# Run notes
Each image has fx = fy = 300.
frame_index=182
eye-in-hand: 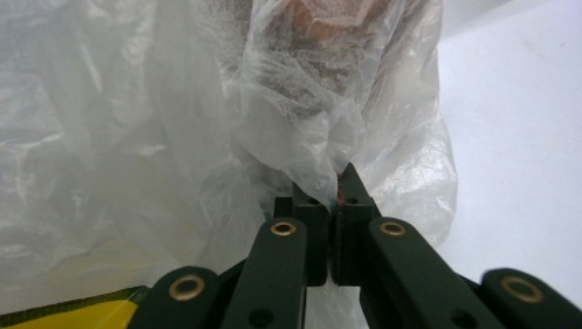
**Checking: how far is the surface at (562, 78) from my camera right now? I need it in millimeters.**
144 mm

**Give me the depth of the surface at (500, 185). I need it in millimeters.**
126 mm

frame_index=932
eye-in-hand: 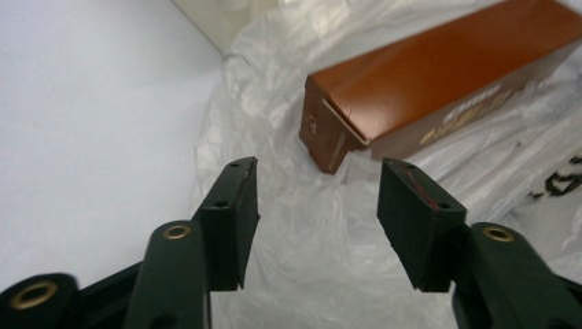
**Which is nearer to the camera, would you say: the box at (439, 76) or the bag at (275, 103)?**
the box

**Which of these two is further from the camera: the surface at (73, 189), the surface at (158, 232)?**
the surface at (73, 189)

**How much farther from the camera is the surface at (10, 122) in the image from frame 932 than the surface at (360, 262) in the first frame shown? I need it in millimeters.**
113 mm

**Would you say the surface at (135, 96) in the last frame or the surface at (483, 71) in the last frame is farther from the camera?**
the surface at (135, 96) in the last frame

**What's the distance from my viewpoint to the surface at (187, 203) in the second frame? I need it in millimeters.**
169 mm

